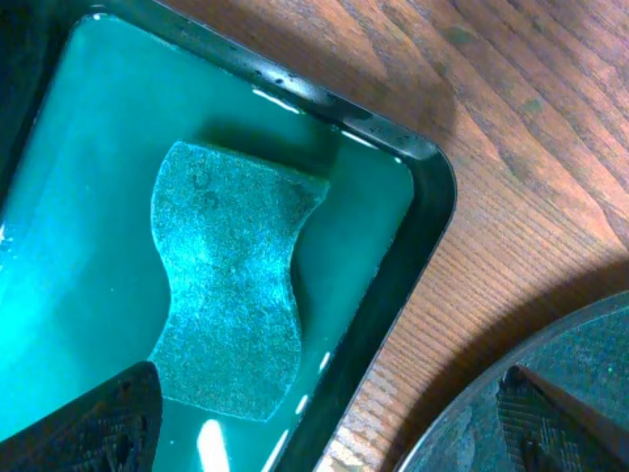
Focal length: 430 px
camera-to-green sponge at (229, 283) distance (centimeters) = 18.5
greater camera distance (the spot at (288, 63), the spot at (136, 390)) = spot at (288, 63)
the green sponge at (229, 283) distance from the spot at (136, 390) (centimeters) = 10.0
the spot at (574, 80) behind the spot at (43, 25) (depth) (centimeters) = 2.6
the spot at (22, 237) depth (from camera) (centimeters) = 20.3
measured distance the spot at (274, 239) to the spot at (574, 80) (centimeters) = 16.4
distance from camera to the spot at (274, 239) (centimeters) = 18.2
